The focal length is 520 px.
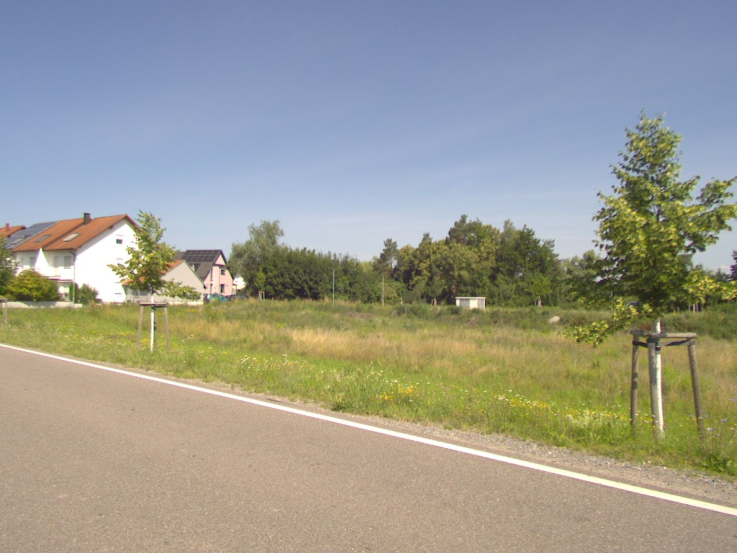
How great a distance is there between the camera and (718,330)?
139 feet

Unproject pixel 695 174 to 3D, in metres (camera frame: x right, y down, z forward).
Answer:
(3.94, -1.19, 6.44)

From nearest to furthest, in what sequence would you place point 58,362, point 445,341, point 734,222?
point 734,222, point 58,362, point 445,341

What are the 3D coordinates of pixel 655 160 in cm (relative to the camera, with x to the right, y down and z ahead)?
(360, -142, 670)

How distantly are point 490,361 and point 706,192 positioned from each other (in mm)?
21197

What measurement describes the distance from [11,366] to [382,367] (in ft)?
60.6

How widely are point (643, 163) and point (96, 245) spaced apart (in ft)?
203

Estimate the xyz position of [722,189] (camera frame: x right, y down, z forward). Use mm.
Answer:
(4048, -969, 6128)

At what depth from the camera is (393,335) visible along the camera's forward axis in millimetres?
42133

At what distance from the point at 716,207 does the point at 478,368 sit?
20.1 m

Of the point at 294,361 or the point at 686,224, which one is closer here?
the point at 686,224

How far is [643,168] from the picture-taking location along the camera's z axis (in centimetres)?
665

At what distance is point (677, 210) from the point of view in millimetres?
5818

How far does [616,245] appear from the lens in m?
6.35

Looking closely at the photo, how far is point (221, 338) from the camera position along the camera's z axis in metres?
38.0

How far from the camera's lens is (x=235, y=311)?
178 ft

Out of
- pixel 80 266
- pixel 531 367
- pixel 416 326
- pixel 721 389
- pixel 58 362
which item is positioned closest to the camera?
pixel 58 362

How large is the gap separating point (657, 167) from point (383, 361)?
21424mm

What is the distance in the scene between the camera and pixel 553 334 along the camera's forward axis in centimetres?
4813

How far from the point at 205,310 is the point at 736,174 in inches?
2062

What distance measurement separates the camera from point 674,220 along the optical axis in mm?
5781

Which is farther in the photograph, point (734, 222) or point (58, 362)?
point (58, 362)

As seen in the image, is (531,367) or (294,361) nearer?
(531,367)
